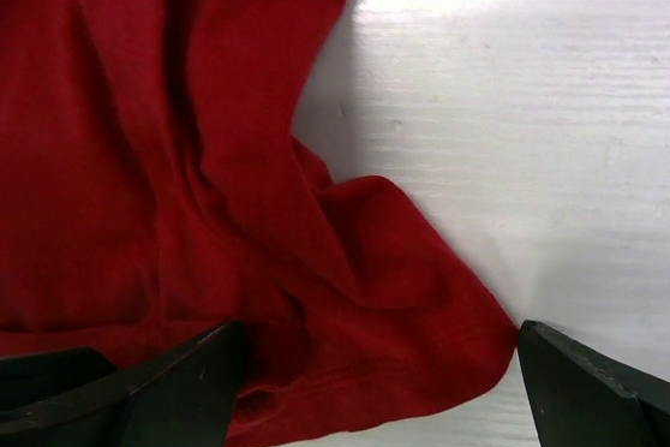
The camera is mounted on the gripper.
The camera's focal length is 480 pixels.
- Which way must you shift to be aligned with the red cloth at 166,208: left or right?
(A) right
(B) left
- B
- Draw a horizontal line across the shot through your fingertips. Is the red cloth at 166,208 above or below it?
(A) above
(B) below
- A
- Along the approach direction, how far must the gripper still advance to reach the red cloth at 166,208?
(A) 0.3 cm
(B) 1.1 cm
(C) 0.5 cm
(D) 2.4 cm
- D
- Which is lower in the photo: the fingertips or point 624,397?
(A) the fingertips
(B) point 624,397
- B
